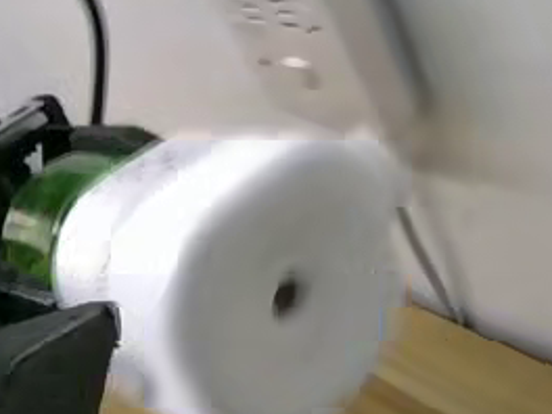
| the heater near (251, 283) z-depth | 0.142 m |
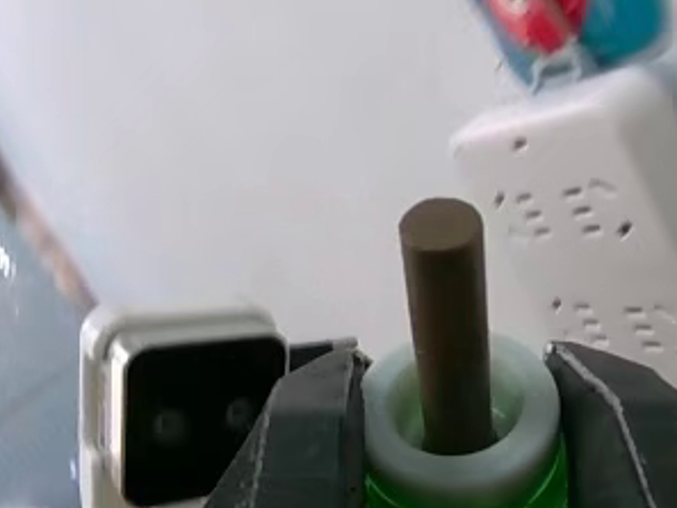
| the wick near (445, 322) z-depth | 0.081 m |
